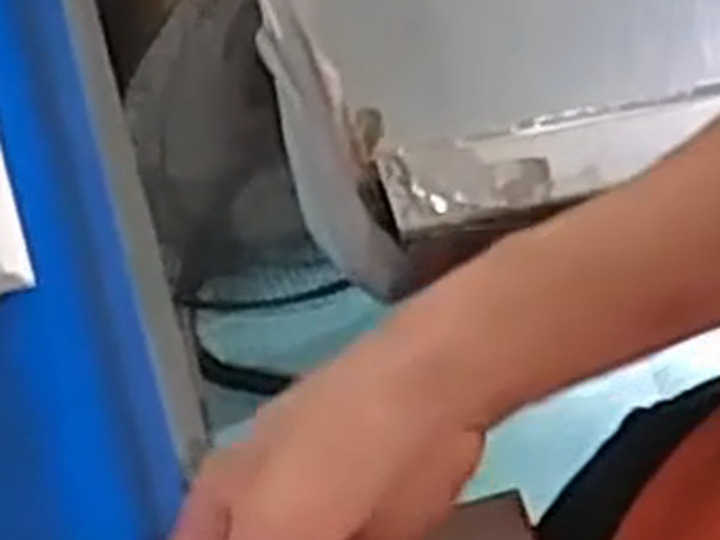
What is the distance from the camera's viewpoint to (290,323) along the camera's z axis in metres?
1.463

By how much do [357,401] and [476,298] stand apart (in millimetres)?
50

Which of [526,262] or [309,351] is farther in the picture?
[309,351]

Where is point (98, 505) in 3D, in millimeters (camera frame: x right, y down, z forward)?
(-103, 92, 584)

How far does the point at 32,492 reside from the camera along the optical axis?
577 millimetres

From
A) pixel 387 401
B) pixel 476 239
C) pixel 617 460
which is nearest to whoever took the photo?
pixel 387 401

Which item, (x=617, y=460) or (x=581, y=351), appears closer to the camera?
(x=581, y=351)

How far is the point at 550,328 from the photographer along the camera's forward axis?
18.55 inches

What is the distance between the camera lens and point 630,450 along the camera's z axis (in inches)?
25.13

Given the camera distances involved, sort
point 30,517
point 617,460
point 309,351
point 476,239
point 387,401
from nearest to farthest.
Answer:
point 387,401 < point 476,239 < point 30,517 < point 617,460 < point 309,351

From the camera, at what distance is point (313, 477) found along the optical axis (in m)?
0.462

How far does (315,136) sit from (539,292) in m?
0.132

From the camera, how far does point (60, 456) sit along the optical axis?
583mm

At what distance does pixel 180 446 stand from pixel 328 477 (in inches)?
5.74

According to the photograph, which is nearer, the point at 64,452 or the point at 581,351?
the point at 581,351

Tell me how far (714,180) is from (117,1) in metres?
0.364

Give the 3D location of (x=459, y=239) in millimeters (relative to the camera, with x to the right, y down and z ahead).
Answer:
(34, -11, 519)

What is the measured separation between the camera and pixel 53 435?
1.915 feet

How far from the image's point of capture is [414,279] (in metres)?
0.538

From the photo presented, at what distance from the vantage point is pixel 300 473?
0.463m

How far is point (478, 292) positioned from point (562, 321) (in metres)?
0.028

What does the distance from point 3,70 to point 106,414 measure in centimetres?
16.3

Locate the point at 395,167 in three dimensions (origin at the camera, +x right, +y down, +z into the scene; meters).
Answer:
(0.012, -0.036, 0.517)
